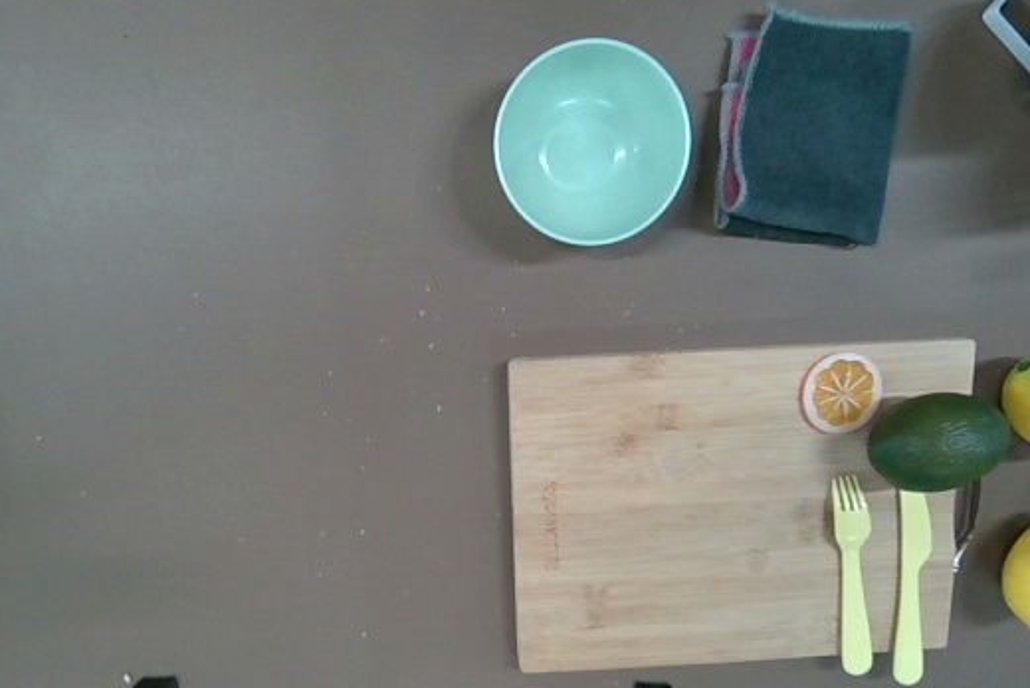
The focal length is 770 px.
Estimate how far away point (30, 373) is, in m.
0.54
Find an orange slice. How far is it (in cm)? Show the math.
Pixel: (840, 393)
Edge pixels: (801, 393), (882, 393)
Apparent span = 882 - 801 = 81 px
Physical span ≈ 5.7 cm
Distance from the camera = focal length * physical span / apparent span = 770 * 5.7 / 81 = 54.2 cm
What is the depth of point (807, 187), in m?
0.49
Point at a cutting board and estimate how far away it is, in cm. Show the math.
Pixel: (672, 526)
Edge pixels: (738, 350), (753, 659)
Apparent span = sqrt((753 - 738)^2 + (659 - 350)^2) = 309 px
Physical span ≈ 23.5 cm
Distance from the camera = focal length * physical span / apparent span = 770 * 23.5 / 309 = 58.6 cm
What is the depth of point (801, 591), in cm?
56.6
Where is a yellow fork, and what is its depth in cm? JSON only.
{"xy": [852, 526], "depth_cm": 54.4}
